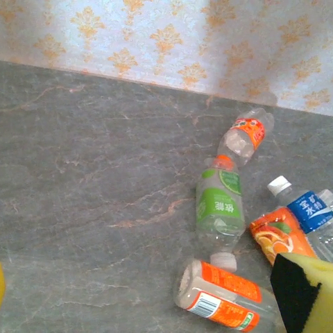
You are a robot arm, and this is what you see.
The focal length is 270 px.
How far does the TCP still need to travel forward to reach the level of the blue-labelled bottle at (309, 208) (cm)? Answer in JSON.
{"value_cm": 25.8}
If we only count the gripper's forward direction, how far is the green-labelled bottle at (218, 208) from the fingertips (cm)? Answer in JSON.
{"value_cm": 23.7}
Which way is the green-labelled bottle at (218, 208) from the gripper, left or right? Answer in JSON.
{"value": "right"}
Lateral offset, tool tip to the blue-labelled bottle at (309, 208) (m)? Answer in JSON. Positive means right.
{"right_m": 0.247}
